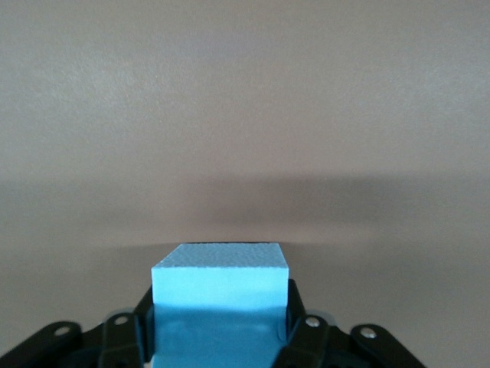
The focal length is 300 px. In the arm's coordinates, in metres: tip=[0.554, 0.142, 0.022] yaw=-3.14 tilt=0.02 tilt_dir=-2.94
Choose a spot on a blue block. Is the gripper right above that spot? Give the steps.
Blue block: at (220, 280)
Where the gripper would land: (227, 293)
Offset right in the picture: about -0.001 m
Offset up in the picture: about 0.022 m
Picture right, in the arm's axes = (cos(yaw), sin(yaw)) = (cos(-3.14), sin(-3.14)) = (-1.000, -0.002)
Picture up, in the arm's axes = (-sin(yaw), cos(yaw)) = (0.002, -1.000)
Move = offset right * picture right + offset up * picture up = -0.001 * (-1.000, -0.002) + 0.022 * (0.002, -1.000) = (0.001, -0.022) m
New position = tip + move = (0.554, 0.142) + (0.001, -0.022) = (0.555, 0.120) m
Distance to move = sqrt(0.001^2 + (-0.022)^2) = 0.022 m
Lined up (within 0.02 m)? 0.022 >= 0.02, so no
